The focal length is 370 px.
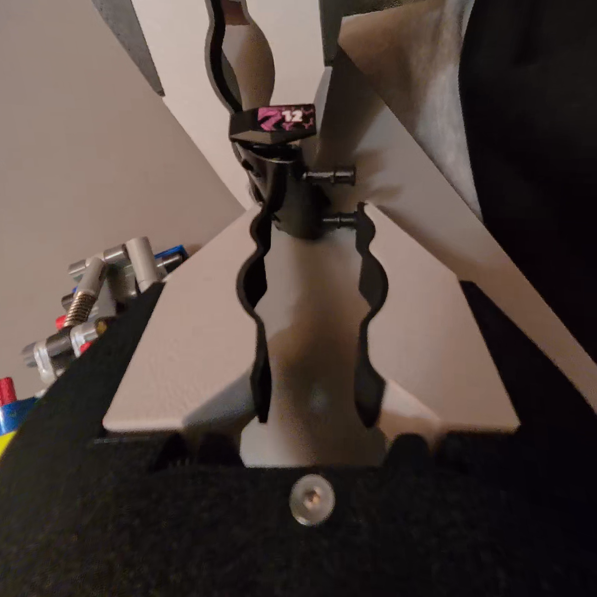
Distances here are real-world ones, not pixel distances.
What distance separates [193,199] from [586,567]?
0.193 meters

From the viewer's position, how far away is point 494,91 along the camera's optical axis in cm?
15.9

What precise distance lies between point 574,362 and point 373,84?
0.214 m

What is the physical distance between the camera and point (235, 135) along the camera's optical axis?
0.110 m

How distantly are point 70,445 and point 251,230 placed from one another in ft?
0.230

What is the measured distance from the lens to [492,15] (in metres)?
0.164

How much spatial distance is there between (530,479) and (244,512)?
0.043 meters

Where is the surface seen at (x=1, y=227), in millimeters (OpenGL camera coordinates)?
(-189, 48, -241)

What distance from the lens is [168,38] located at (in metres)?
0.119

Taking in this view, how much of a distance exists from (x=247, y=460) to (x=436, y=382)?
10.7cm

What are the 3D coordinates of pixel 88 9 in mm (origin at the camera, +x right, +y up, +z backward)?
(-168, 233, -273)

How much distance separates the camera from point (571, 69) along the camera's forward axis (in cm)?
12.1

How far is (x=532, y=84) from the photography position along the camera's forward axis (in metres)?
0.138

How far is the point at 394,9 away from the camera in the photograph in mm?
262

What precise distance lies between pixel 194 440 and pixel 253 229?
0.066 meters

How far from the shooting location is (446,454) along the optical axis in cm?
6.7

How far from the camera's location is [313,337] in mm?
157

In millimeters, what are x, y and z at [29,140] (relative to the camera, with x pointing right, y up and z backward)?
(-189, 113, -255)
